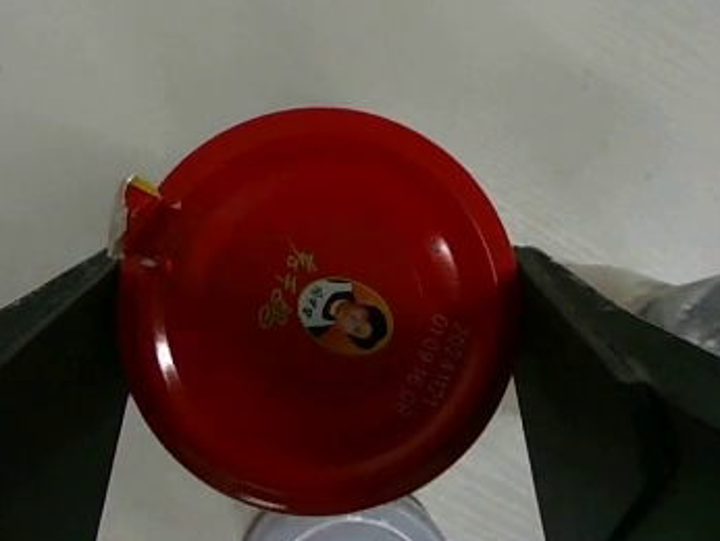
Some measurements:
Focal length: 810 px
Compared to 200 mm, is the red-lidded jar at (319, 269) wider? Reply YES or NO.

NO

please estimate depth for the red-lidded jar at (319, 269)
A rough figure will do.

roughly 130 mm

